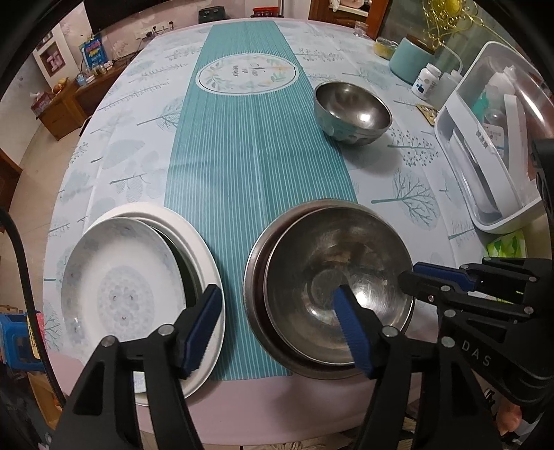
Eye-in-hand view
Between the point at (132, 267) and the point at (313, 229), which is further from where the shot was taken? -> The point at (132, 267).
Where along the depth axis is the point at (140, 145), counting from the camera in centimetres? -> 25.7 cm.
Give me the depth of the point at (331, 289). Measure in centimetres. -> 16.6 cm.
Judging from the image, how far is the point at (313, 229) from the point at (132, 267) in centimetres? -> 18.6 cm.
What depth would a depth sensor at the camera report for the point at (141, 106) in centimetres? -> 29.0 cm.
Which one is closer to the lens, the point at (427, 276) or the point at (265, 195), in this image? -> The point at (427, 276).
